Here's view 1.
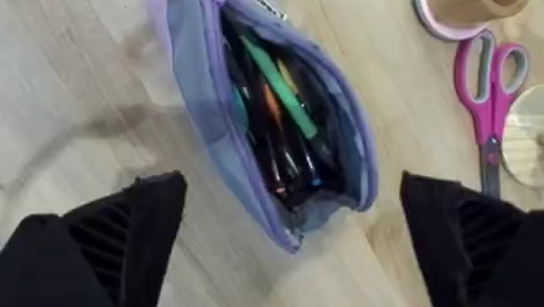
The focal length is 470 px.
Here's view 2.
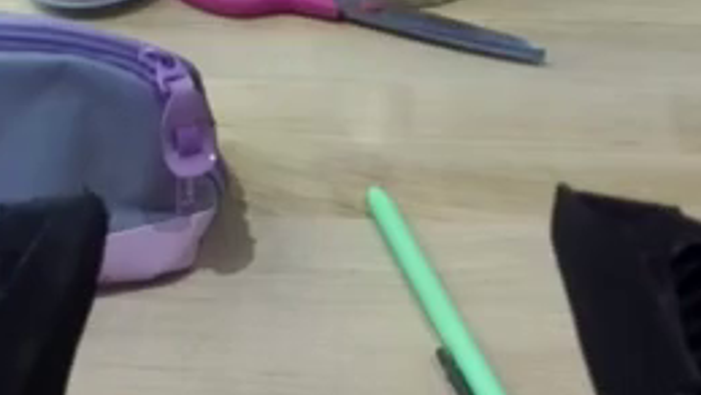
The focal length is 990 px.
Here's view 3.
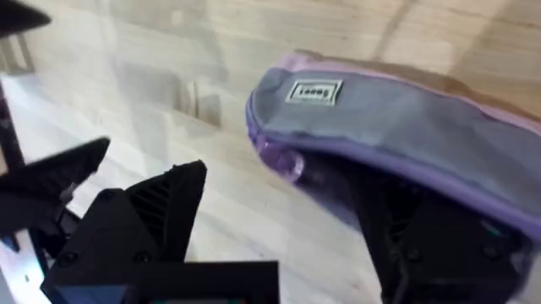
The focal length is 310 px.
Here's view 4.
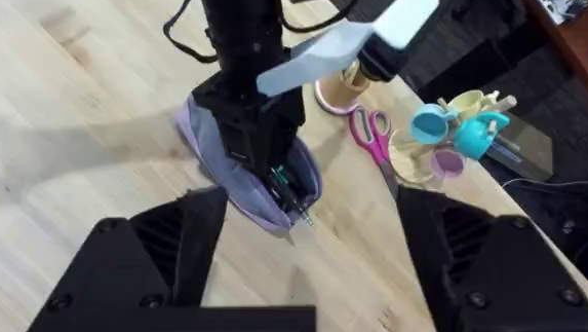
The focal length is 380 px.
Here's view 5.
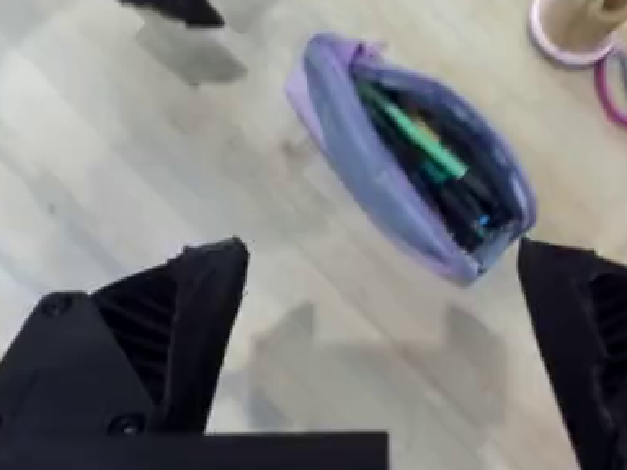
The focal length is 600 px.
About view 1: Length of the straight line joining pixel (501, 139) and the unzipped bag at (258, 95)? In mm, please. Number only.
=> 245
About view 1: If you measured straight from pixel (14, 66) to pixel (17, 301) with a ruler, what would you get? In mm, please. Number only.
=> 265
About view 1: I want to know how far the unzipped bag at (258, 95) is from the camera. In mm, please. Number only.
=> 350
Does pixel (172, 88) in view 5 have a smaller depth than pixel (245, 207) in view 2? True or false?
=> false
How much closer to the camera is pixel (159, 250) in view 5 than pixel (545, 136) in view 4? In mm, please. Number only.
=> 1487
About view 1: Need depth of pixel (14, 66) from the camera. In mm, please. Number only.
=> 333
